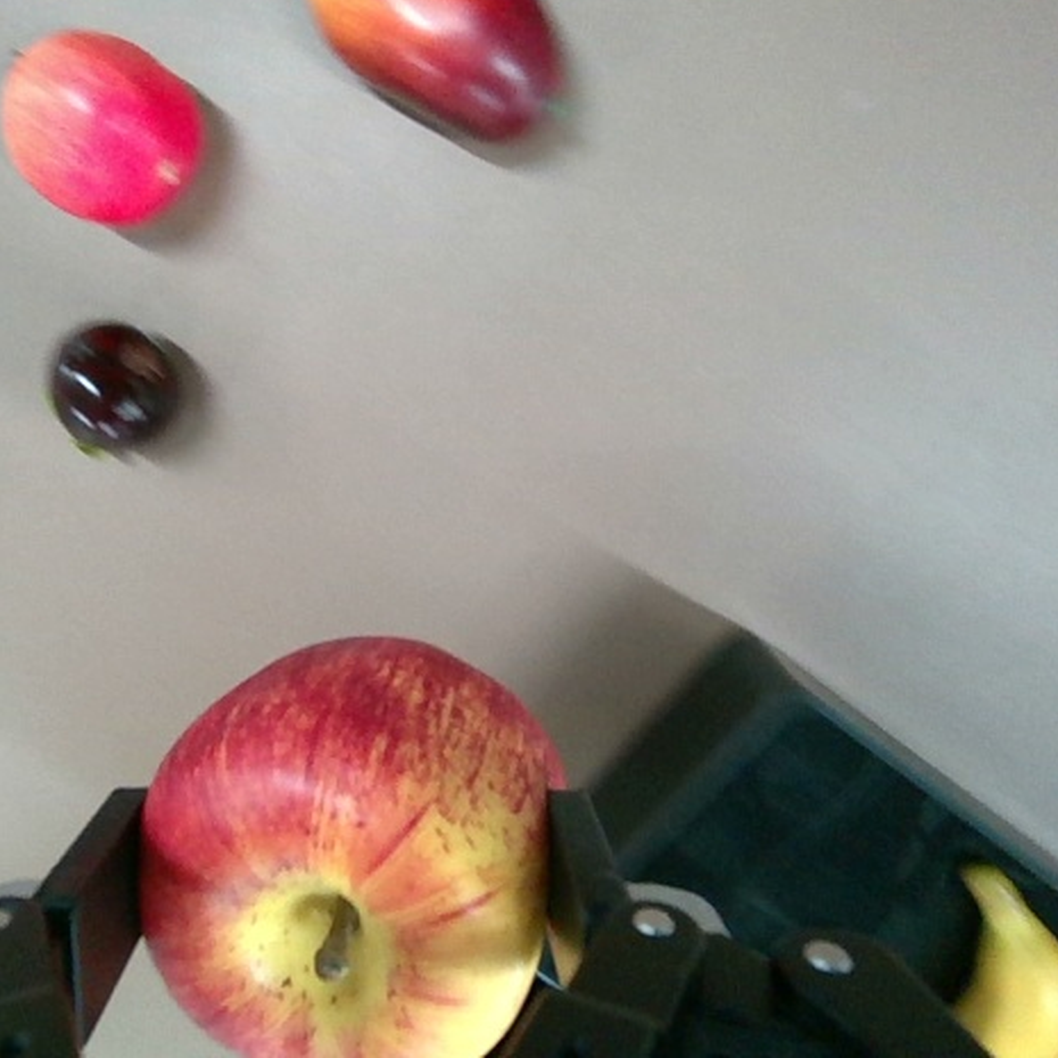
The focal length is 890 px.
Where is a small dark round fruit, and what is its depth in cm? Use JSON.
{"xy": [117, 385], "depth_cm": 39.0}
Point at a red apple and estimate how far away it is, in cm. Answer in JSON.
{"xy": [96, 126], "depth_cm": 34.8}
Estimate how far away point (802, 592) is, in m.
0.41
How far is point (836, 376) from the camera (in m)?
0.39
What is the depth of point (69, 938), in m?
0.12
